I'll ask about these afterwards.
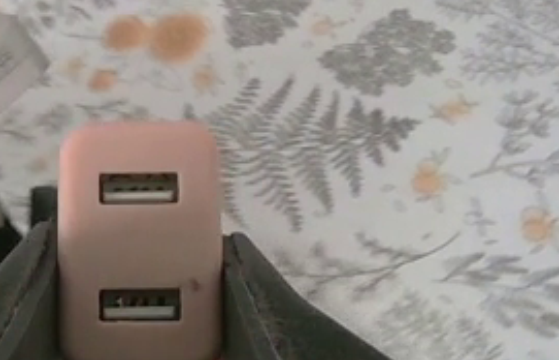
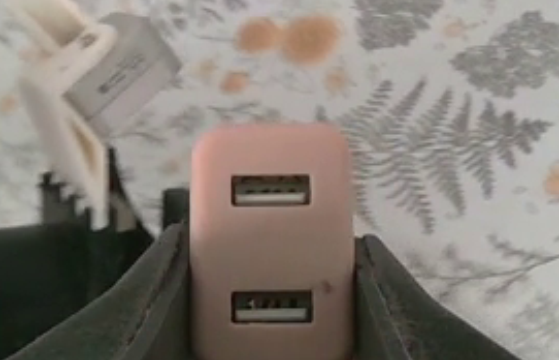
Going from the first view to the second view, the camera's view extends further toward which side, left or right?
left
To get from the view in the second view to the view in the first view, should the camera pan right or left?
right
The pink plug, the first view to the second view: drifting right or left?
right
